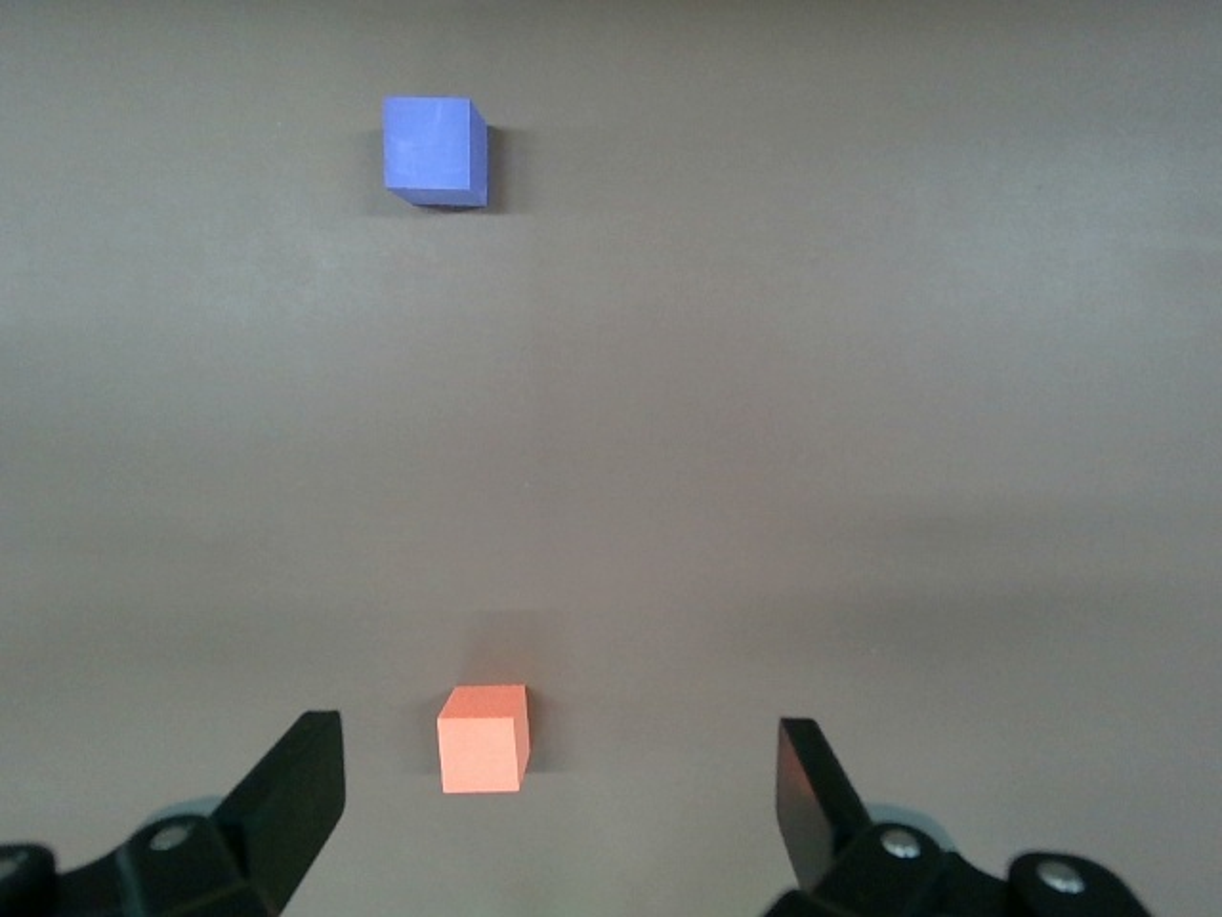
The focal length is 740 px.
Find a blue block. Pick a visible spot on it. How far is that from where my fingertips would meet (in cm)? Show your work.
Where the fingertips would meet: at (567, 730), depth ≈ 16.4 cm
Blue block: at (434, 138), depth ≈ 50.4 cm
Ahead = object depth - fingertip depth = 50.4 - 16.4 = 34.0 cm
Right of the fingertips ≈ -11.4 cm
Down from the fingertips ≈ -28.1 cm
Total distance = √(ahead² + right² + down²) = √(34.0² + (-11.4)² + (-28.1)²) = 45.6 cm
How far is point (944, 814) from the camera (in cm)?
63.8
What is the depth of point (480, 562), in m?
0.610
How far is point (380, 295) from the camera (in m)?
0.578
